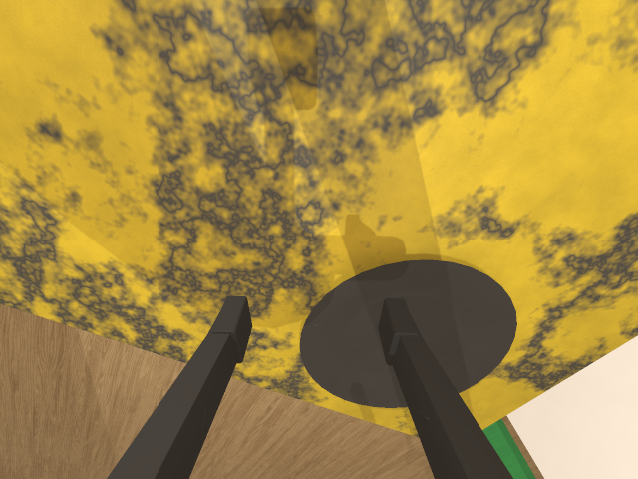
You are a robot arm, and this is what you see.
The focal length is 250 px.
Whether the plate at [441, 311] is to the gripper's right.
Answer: yep
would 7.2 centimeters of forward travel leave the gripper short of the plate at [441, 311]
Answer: yep
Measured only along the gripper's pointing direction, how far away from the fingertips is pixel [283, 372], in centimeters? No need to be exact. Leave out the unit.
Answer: 11
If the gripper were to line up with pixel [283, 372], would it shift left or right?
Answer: left
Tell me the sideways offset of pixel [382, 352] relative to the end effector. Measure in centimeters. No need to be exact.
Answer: right by 8
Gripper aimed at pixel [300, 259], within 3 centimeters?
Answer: nope
